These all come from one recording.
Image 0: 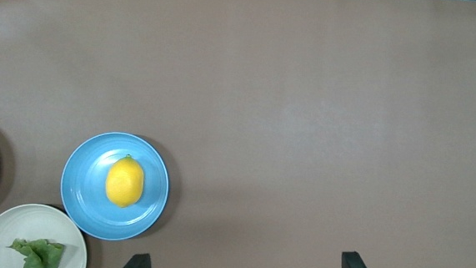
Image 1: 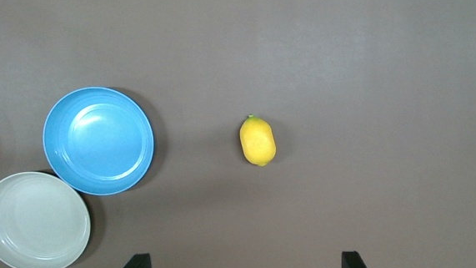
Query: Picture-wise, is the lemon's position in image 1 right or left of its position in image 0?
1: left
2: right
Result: 2
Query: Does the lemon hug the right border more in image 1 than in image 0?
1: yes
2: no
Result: 1
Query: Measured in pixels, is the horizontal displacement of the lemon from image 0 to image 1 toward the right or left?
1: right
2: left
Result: 1
